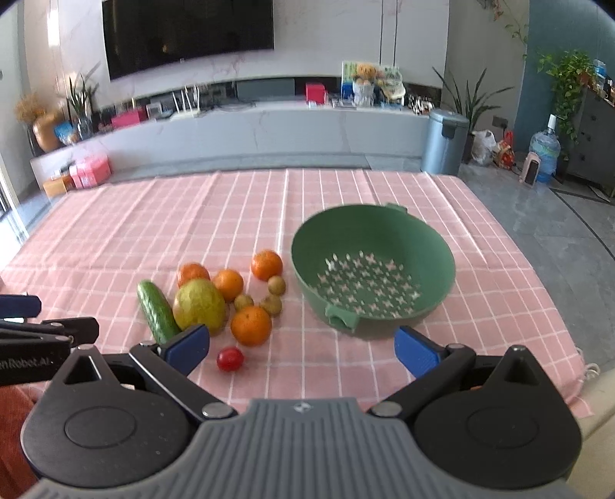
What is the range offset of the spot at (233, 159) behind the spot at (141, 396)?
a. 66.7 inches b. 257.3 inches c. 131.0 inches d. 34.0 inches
a
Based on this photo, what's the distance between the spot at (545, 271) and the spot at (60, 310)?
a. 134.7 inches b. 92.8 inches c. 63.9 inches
c
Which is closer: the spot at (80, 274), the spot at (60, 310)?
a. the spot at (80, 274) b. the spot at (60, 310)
b
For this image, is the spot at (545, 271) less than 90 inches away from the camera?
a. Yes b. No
a
